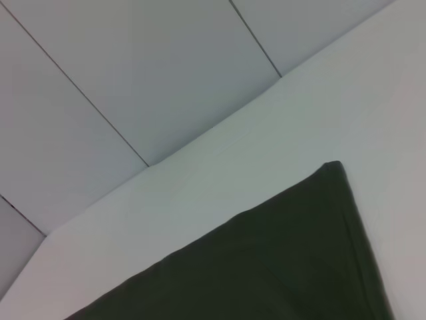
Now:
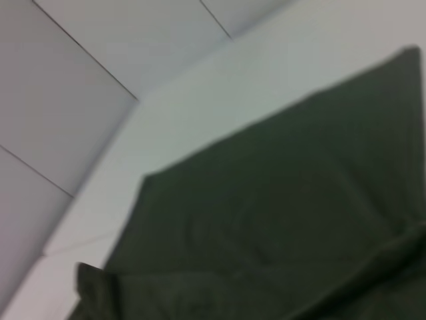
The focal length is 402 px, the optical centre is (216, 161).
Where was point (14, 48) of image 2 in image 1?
out of view
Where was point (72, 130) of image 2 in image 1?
out of view
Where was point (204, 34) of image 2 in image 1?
[122, 163]
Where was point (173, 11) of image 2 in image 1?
[89, 141]
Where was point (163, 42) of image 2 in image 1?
[77, 172]
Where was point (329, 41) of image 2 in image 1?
[248, 162]
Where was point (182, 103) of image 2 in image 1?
[95, 235]
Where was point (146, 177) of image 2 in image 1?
out of view
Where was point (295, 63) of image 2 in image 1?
[216, 185]
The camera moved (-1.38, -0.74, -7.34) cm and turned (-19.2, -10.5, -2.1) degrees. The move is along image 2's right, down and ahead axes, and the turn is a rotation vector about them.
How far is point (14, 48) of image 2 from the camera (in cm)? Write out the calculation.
In image 1: out of view, so can't triangulate
Depth by eye ≈ 105.8 cm
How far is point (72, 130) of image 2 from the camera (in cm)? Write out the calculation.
In image 1: out of view, so can't triangulate
Depth by eye ≈ 112.6 cm
